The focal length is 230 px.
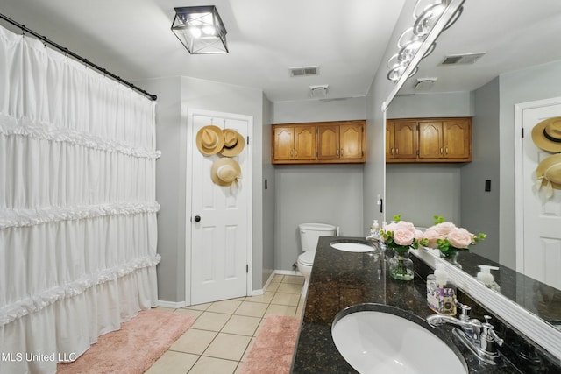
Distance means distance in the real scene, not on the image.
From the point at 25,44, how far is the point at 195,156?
1.37 metres

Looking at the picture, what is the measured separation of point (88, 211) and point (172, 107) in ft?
4.25

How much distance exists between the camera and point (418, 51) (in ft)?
4.04

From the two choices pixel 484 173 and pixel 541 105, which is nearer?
pixel 541 105

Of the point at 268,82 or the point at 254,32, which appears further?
the point at 268,82

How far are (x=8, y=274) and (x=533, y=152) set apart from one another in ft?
8.04

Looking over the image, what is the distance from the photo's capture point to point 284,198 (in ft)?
11.0

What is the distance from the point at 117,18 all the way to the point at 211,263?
7.49ft

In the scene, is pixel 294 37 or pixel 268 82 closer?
pixel 294 37

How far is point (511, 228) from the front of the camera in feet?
2.38

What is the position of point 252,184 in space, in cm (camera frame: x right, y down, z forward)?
(-33, -3, 269)

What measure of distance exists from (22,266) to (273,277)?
8.20ft

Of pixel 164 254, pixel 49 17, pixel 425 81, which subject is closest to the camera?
pixel 425 81

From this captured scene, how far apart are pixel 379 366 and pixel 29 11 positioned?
112 inches

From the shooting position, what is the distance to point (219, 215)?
2.56 m

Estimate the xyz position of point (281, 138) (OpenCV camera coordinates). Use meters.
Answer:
(0.02, -0.66, 3.13)

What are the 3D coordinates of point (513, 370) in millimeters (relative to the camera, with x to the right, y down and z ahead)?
(580, 459, 566)

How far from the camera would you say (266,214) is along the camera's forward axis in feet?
9.56

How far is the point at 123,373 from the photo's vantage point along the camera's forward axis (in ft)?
5.00

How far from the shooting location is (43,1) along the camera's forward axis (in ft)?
4.85

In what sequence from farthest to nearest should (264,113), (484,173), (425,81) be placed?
(264,113) > (425,81) > (484,173)

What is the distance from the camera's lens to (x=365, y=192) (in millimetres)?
2904

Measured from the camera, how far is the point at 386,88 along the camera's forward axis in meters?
1.94
